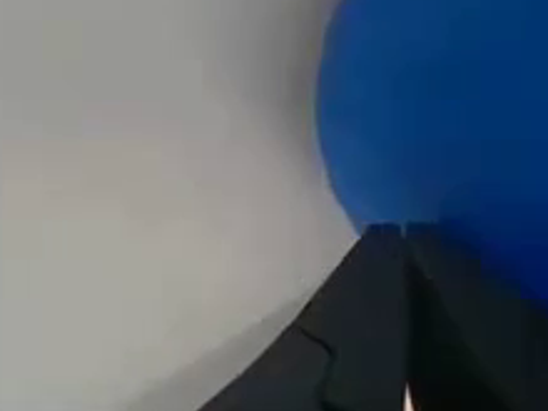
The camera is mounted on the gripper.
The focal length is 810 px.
Looking at this photo, is the spot at pixel (397, 48) farther from the camera than the spot at pixel (95, 394)? (Y/N)
N
Looking at this photo, is the spot at pixel (529, 212) farther from the camera than the spot at pixel (70, 145)? (Y/N)
N
Looking at this photo, is the spot at pixel (412, 193) farther from the camera than the spot at pixel (290, 352)? (Y/N)
Y
How far is the spot at pixel (412, 193) to the spot at pixel (70, 145)?
Around 53 millimeters, point to point.
What depth would a depth sensor at the camera report for the spot at pixel (203, 340)?
It's about 158 millimeters away.
